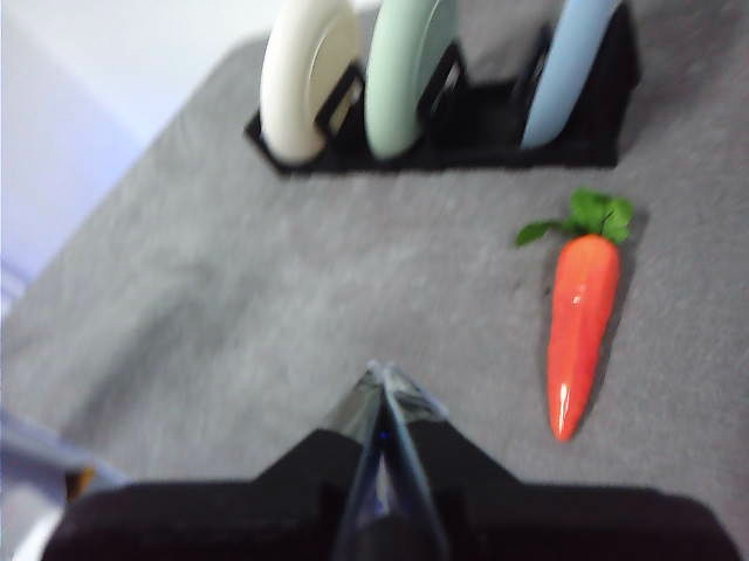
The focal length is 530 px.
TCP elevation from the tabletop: 227 mm
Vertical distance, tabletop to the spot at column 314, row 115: 79 mm
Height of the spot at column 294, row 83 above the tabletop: 128 mm
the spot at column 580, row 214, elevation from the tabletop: 31 mm
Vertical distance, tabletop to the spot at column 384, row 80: 128 mm
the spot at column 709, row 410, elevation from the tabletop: 0 mm
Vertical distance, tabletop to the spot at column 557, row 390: 18 mm
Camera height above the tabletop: 336 mm
